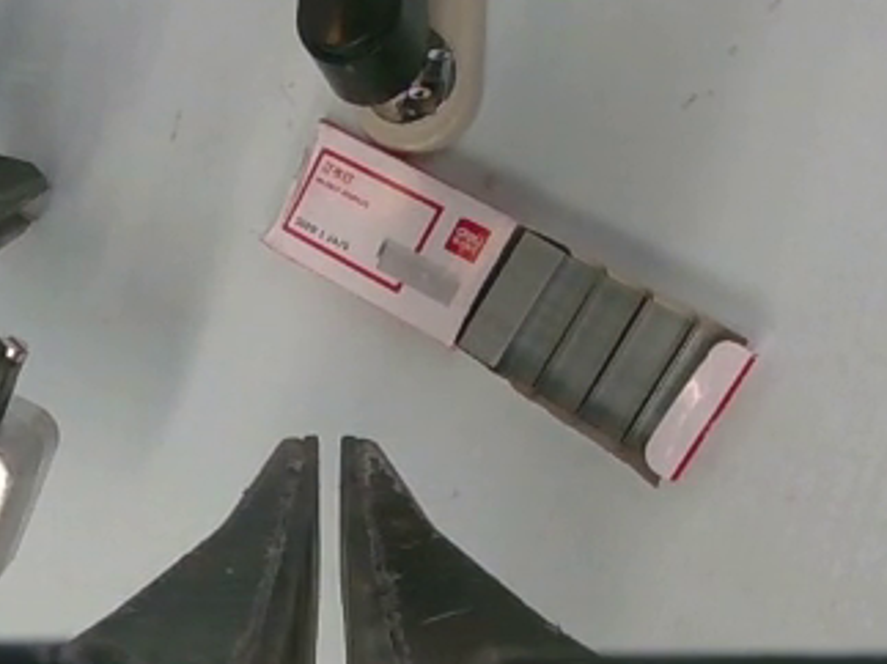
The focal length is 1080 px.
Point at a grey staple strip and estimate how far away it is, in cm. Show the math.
Location: (534, 262)
Edges: (474, 354), (546, 241)
Span in the image = sqrt((546 - 474)^2 + (354 - 241)^2) = 134 px
Actual span ≈ 3.5 cm
Depth = focal length * actual span / span in the image = 1080 * 3.5 / 134 = 28.2 cm
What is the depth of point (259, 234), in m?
0.325
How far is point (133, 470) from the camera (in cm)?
33.6
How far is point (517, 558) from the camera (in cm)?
28.4
